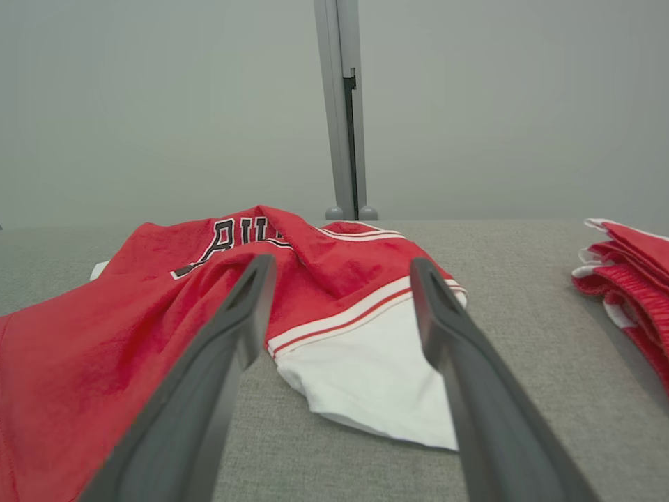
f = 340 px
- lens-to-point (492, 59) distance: 21 in.
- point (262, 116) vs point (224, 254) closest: Point (224, 254).
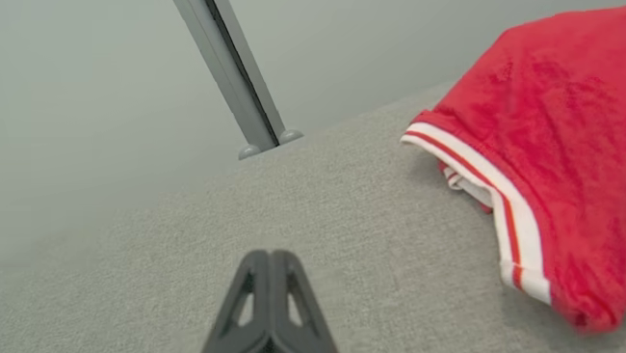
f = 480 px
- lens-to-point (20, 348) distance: 12 in.
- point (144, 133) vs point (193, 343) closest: Point (193, 343).
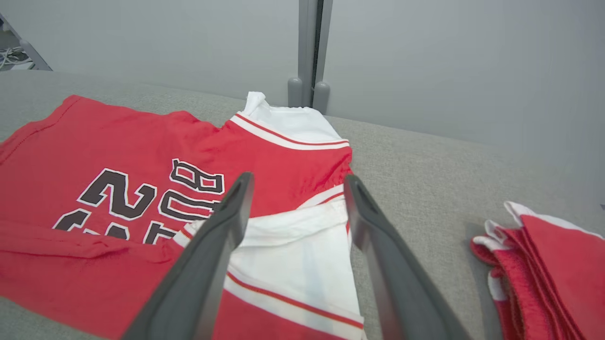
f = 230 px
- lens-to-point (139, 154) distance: 10 in.
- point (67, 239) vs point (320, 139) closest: Point (67, 239).
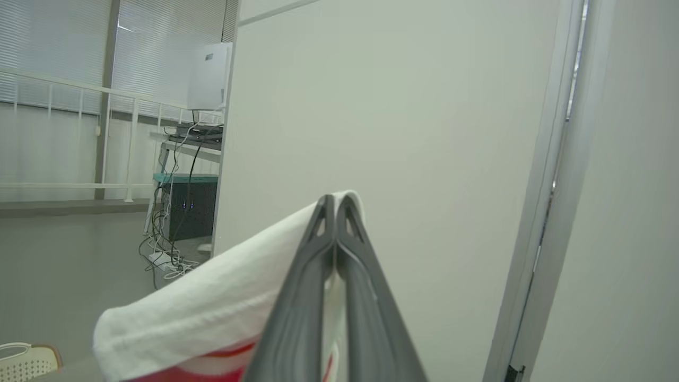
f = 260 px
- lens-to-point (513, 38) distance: 15 in.
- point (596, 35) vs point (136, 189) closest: Point (596, 35).
